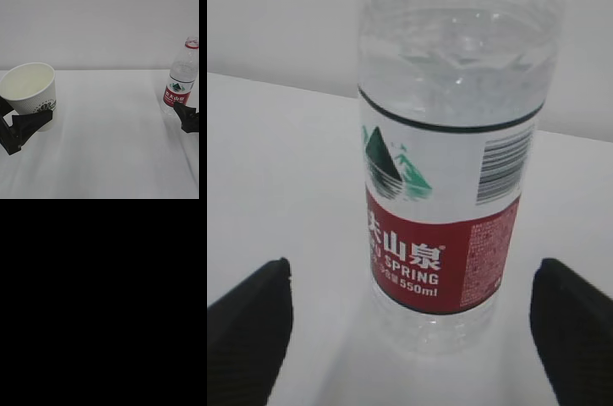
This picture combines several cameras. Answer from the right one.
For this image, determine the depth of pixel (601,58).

Around 333 mm.

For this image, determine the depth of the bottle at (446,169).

Around 129 mm.

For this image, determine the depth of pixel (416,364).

Around 196 mm.

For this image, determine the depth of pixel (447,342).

Around 193 mm.

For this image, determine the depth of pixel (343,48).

Around 399 mm.

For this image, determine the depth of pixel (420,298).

Around 171 mm.

